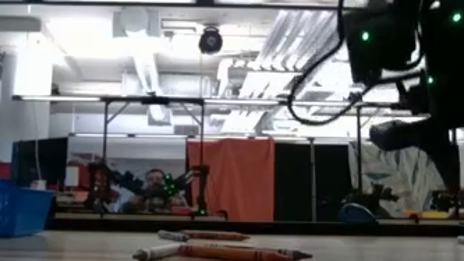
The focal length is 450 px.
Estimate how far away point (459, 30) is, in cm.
43.8
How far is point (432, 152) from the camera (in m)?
0.469
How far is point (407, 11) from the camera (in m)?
0.487
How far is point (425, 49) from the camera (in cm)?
46.9
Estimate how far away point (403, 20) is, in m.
0.457
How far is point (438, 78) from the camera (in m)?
0.464
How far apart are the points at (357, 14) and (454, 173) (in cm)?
20.0
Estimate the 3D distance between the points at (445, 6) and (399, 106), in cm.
12.4
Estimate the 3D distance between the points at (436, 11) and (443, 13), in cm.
1.0
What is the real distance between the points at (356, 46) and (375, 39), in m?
0.019
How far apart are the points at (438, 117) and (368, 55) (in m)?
0.100
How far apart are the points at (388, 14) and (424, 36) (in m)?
0.043
